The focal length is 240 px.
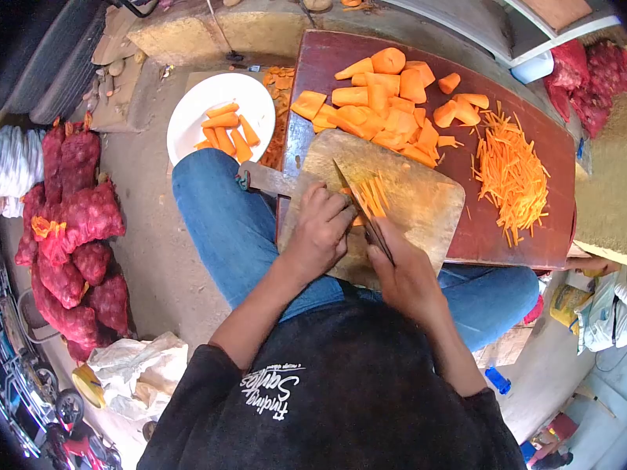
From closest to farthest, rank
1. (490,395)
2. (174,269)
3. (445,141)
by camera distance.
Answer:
1. (490,395)
2. (445,141)
3. (174,269)

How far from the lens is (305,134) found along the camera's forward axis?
392 millimetres

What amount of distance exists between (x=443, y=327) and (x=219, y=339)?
13.07 inches

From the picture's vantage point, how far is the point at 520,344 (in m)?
0.933

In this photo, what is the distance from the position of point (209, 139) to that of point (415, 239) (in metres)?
0.755

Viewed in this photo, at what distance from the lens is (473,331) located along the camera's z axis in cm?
38.4

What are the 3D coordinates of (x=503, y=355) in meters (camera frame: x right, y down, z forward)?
(1.113, 0.702, 0.945)

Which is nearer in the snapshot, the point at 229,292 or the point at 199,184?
the point at 199,184

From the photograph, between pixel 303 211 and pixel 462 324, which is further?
pixel 462 324

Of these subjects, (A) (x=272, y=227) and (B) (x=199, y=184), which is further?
(A) (x=272, y=227)

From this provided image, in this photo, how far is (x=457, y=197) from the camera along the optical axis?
0.377 m

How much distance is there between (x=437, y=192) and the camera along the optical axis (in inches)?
14.90

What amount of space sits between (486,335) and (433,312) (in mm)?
252

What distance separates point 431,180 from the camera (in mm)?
374

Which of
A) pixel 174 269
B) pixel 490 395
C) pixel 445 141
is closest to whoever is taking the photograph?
pixel 490 395

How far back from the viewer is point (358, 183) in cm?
37.6

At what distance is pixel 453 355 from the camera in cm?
26.9

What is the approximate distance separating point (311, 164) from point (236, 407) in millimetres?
345

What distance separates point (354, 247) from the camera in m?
0.396

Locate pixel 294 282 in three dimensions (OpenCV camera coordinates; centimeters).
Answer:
(-2.9, 6.9, 34.6)

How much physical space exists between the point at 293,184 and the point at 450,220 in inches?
11.21

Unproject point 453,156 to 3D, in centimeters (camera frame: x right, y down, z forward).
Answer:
(27.2, -15.8, 39.7)

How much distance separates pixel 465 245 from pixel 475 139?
0.743ft
